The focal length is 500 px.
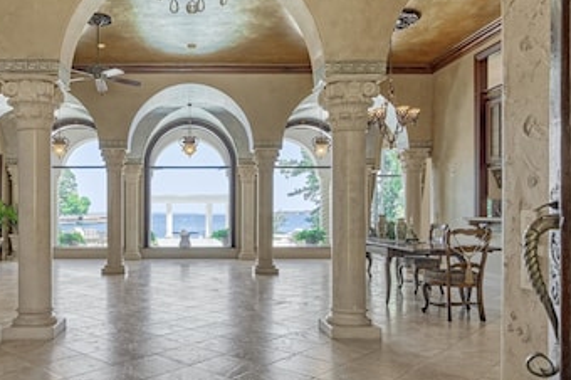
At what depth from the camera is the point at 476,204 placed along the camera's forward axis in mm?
8857

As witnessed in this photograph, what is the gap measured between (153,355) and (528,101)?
10.3 feet

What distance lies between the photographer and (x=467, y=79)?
9.19 metres

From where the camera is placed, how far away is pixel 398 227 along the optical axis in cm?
754

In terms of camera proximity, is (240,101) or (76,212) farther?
(76,212)

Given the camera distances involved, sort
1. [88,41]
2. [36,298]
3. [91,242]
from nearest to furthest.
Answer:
[36,298], [88,41], [91,242]

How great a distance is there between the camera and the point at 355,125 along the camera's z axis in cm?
487

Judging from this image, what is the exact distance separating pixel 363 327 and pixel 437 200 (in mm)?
6140

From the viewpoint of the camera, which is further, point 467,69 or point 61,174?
point 61,174

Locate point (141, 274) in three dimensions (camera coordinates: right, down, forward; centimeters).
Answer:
(-278, 164, 930)

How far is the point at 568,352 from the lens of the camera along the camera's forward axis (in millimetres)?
993

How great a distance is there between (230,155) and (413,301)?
28.7 feet

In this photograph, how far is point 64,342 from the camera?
415cm

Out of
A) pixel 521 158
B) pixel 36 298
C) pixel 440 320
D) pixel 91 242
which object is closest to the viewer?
pixel 521 158

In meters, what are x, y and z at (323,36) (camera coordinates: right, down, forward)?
(0.29, -1.35, 4.64)

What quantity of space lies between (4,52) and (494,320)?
5.66 meters

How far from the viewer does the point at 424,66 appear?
33.4 feet

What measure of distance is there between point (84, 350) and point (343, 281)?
238cm

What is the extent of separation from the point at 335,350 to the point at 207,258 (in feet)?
29.0

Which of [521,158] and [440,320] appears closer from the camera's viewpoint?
[521,158]

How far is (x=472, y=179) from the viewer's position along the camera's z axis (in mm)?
9009

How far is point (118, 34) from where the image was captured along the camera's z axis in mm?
7686

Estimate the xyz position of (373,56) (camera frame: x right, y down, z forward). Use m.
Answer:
(0.74, -1.18, 4.75)
